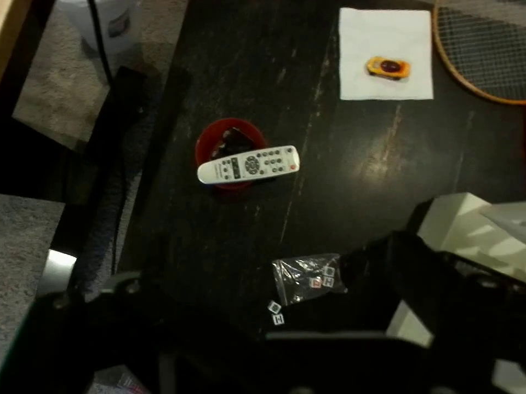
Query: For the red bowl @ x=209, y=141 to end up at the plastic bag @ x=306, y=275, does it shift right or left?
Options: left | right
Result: right
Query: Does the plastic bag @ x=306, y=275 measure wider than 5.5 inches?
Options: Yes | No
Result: No
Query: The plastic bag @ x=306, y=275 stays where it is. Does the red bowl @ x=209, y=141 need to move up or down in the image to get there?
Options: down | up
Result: down
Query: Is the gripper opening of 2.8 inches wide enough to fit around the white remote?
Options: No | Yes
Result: Yes
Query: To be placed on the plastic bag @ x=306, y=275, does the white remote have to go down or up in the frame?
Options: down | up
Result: down
